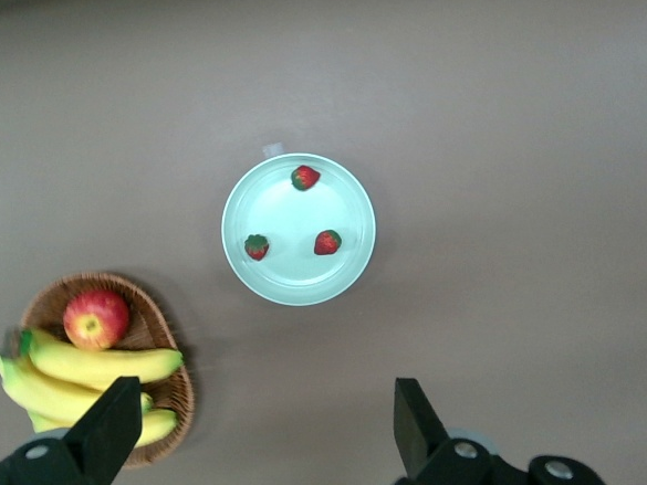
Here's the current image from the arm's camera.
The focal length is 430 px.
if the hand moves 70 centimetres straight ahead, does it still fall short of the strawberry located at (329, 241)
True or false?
False.
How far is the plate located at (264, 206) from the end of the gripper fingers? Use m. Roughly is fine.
~0.41 metres.
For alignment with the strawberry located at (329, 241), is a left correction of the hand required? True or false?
False.
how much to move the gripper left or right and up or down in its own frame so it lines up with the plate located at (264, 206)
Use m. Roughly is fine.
0.03 metres to the left; 0.05 metres up.
